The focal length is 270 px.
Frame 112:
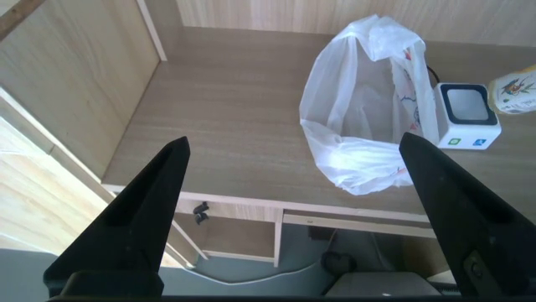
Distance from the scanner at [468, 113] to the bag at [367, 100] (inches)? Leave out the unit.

6.8

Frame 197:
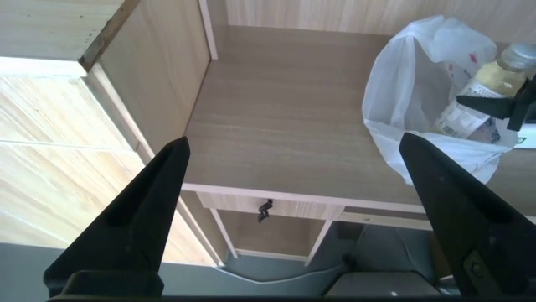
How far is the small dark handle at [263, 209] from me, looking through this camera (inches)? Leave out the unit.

19.6

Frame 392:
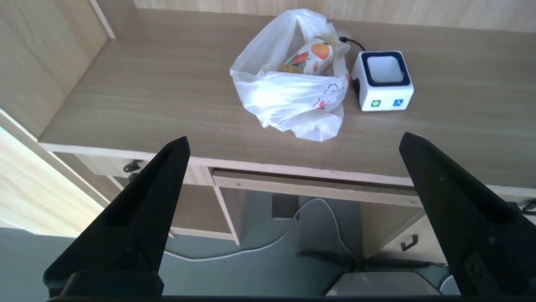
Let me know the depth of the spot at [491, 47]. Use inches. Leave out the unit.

27.1

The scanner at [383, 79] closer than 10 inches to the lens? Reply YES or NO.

NO.

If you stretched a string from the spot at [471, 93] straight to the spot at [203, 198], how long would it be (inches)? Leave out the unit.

35.8

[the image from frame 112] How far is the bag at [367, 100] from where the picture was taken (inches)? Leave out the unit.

22.0

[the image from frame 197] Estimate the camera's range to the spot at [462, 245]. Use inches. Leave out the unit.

3.5

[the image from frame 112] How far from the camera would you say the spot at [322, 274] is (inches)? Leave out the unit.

41.1

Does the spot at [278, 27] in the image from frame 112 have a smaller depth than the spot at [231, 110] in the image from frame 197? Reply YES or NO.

NO.

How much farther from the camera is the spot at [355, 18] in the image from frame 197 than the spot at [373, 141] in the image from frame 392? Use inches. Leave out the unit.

5.8

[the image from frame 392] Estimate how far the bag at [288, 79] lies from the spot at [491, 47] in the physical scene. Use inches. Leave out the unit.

24.0

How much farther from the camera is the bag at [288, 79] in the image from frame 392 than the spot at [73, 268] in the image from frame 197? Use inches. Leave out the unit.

14.3

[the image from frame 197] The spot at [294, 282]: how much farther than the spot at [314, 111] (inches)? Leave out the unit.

18.6

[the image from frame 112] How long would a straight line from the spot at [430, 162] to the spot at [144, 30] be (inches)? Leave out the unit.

24.1

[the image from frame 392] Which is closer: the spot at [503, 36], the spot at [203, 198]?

spot at [503, 36]

